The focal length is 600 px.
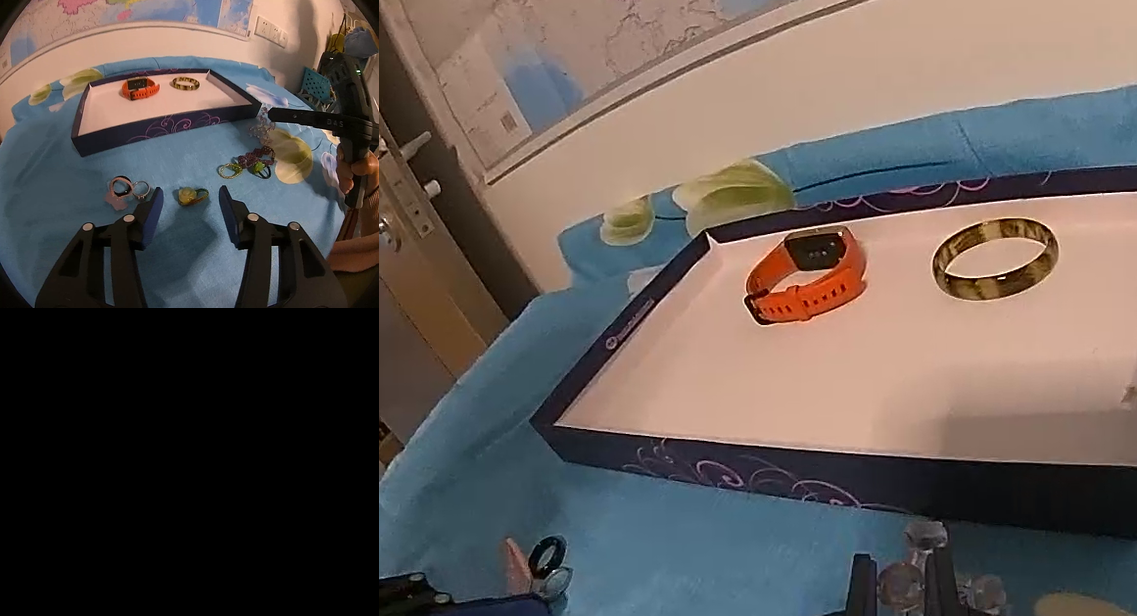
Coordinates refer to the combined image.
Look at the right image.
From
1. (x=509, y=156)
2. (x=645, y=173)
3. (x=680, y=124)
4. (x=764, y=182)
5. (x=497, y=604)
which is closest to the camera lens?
(x=497, y=604)

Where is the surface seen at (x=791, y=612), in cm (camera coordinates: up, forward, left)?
(-9.5, 17.2, -0.8)

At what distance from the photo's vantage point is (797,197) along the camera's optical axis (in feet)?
1.491

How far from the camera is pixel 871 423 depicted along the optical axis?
0.741ft

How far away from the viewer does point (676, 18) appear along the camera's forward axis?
1.439ft

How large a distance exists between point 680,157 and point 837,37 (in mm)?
192

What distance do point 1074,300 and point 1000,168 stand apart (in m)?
0.146

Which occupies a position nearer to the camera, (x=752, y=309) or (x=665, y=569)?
(x=665, y=569)

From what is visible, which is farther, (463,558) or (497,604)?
(463,558)

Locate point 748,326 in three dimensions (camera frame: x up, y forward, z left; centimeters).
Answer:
(-1.0, 33.8, 0.5)

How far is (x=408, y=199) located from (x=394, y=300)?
0.641ft

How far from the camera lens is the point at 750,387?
28.7cm

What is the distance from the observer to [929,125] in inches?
14.77

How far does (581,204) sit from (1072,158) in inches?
19.71

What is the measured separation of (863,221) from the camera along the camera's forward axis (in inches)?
13.69

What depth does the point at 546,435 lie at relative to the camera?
30.9cm

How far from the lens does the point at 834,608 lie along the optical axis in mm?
166
